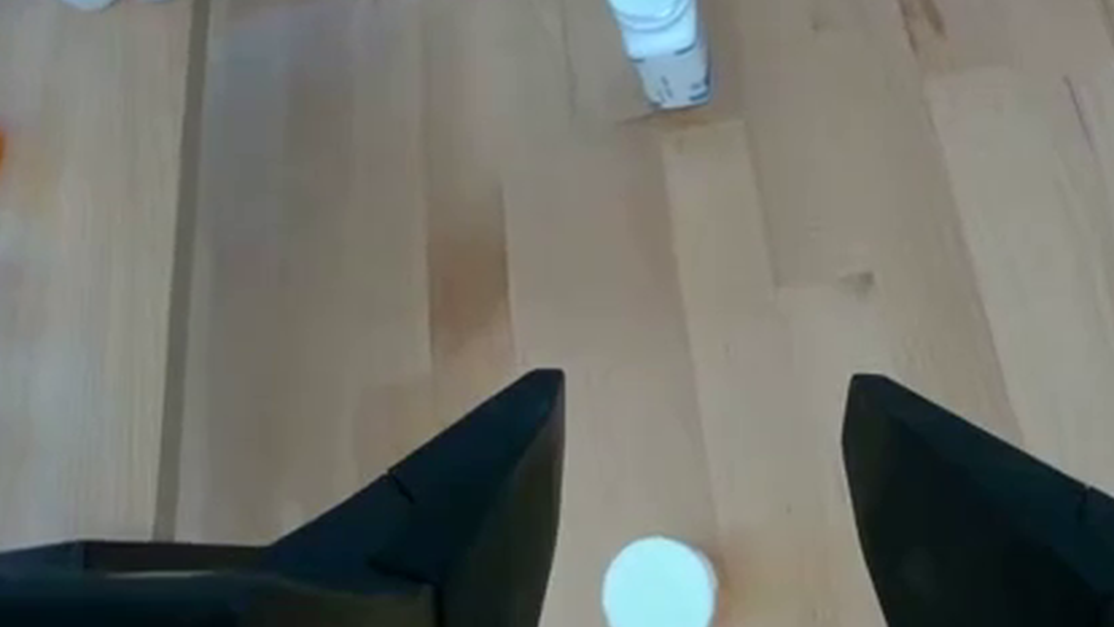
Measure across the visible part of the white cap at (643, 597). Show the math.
Physical span ≈ 4.6 cm
Edges: (601, 597), (717, 597)
Span in pixels = 717 - 601 = 116 px
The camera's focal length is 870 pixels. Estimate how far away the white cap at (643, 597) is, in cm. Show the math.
Distance = focal length * physical span / span in pixels = 870 * 4.6 / 116 = 34.5 cm
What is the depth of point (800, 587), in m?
0.392
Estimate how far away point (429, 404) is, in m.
0.465
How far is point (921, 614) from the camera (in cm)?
8.3
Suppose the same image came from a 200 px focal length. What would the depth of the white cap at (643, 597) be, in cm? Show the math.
Distance = focal length * physical span / span in pixels = 200 * 4.6 / 116 = 7.9 cm
